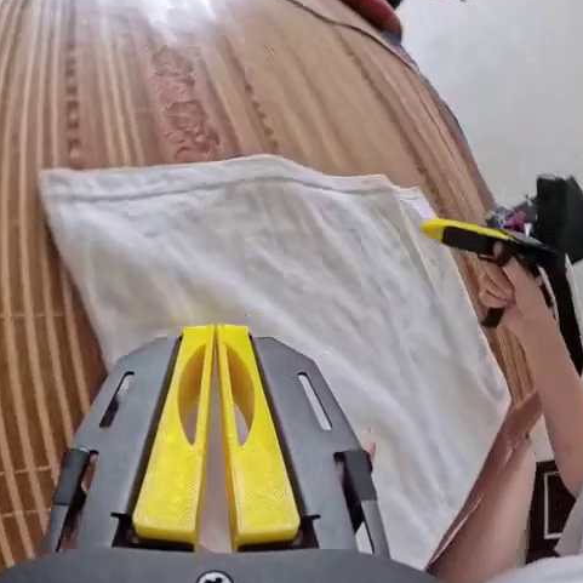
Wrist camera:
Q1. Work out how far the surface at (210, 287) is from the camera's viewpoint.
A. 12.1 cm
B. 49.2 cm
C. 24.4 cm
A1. C

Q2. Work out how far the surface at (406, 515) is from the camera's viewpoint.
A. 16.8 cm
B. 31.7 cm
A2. B

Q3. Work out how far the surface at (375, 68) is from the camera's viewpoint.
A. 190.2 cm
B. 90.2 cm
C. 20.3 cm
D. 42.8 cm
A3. B

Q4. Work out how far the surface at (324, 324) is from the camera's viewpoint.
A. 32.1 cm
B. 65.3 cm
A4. A

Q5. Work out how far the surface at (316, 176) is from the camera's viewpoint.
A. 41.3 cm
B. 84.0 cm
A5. A

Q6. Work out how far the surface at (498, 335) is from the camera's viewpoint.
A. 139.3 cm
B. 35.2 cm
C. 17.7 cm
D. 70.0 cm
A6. D

